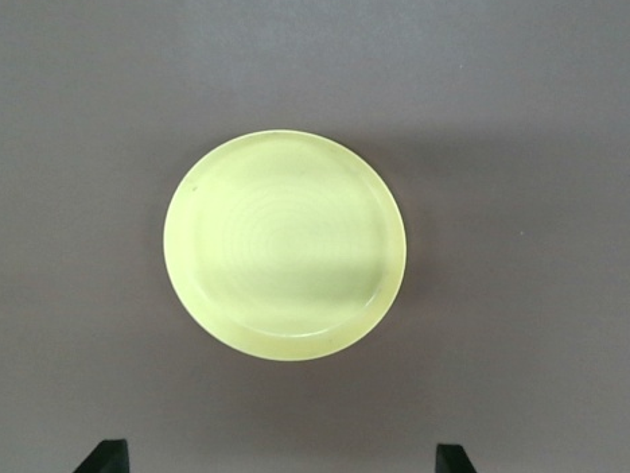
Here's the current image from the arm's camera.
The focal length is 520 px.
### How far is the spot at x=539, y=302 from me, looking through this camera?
Somewhere near 0.411 m.

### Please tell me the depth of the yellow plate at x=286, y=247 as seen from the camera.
0.409 m from the camera.

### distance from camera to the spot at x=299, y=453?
0.470 m or so.

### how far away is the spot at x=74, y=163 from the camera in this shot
About 0.402 m.

